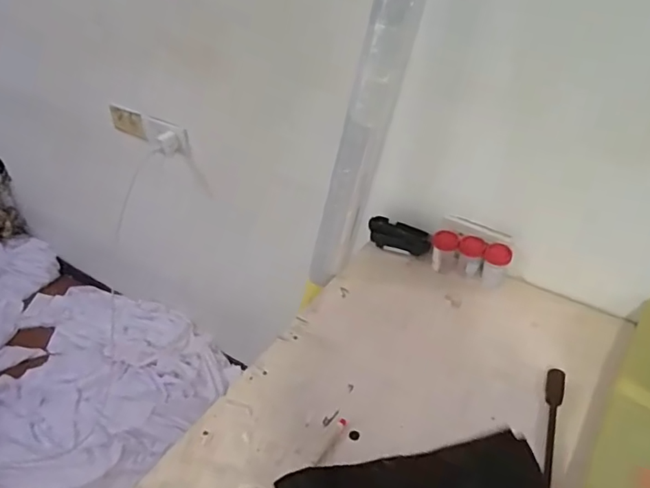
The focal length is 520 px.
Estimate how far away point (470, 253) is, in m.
0.884
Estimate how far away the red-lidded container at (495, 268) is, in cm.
88.3
